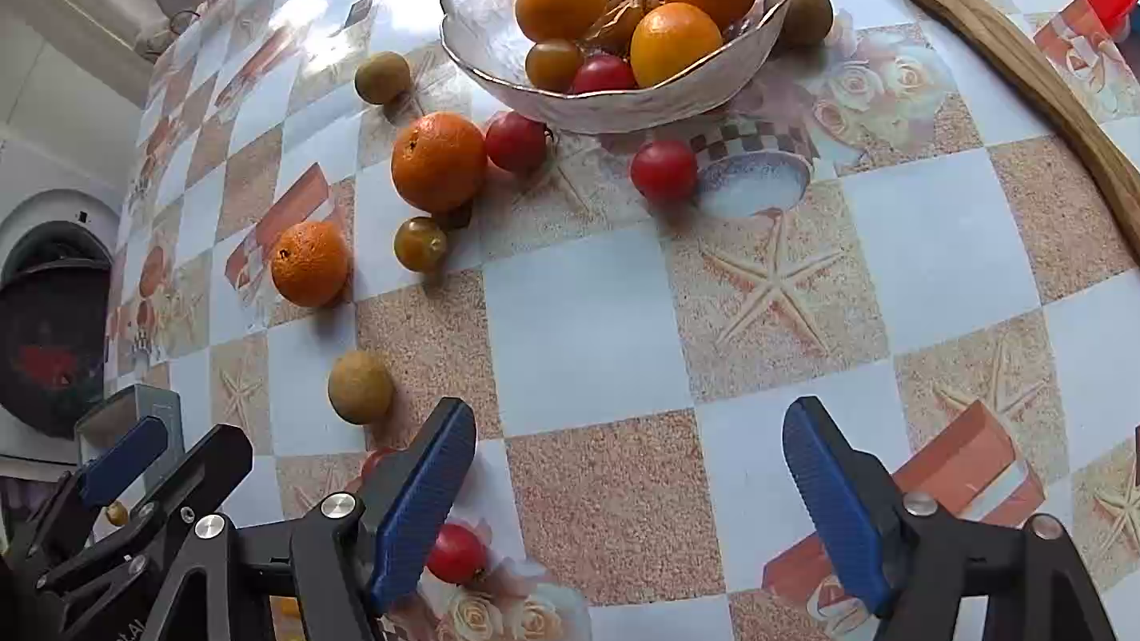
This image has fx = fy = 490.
<question>Check whether the width of the red cherry tomato seen at (x=663, y=169) is under 4.5 centimeters. (Y/N)</question>
<answer>Y</answer>
